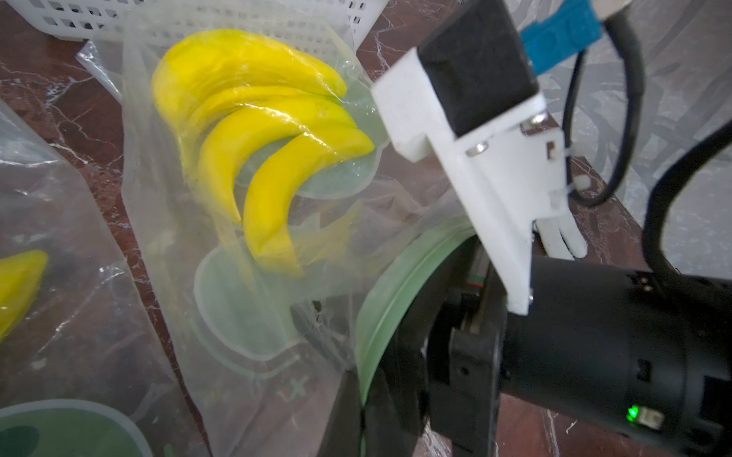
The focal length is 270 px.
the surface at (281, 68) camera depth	8.6 in.
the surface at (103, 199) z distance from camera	7.3 in.
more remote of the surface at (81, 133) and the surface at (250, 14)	The surface at (250, 14).
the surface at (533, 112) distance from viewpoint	2.8 in.
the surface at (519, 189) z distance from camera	3.5 in.
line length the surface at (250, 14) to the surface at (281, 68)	2.3 in.
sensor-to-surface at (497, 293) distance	3.6 in.
